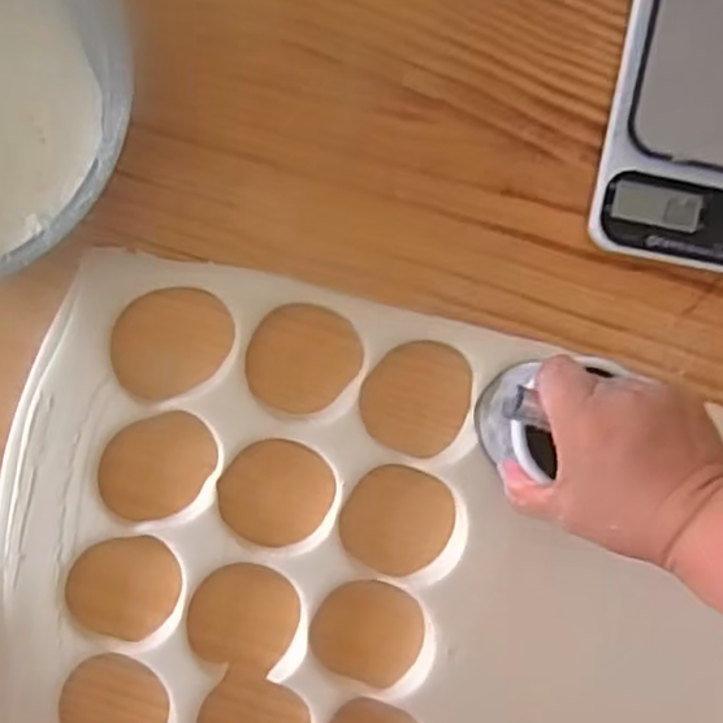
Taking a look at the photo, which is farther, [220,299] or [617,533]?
[220,299]

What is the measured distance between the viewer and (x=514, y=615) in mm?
517

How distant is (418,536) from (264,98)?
29.9 cm

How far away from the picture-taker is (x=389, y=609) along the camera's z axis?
0.547 metres

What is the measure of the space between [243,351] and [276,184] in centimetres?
10.9

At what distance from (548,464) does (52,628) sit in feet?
1.040

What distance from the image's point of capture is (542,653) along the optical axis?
0.517 metres

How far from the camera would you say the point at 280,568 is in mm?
487

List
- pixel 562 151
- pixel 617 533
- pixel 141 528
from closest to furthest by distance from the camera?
pixel 617 533 < pixel 141 528 < pixel 562 151

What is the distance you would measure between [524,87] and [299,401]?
25.0cm

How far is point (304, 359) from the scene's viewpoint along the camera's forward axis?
1.607ft

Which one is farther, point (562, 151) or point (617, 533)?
point (562, 151)

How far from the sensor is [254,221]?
492mm

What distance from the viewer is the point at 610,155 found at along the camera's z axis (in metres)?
0.519

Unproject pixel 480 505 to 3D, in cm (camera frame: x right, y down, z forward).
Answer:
(7.4, 9.4, 51.4)

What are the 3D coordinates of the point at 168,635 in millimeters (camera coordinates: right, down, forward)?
(-124, 176, 470)

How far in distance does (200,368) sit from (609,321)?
0.894 feet

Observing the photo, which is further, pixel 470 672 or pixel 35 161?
pixel 470 672

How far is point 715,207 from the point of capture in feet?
1.751

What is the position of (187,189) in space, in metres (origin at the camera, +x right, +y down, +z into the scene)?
(-0.111, -0.109, 0.480)

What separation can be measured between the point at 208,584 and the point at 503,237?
0.298 meters

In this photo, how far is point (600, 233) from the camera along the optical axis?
0.522m

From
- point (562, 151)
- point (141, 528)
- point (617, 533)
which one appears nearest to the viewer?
point (617, 533)
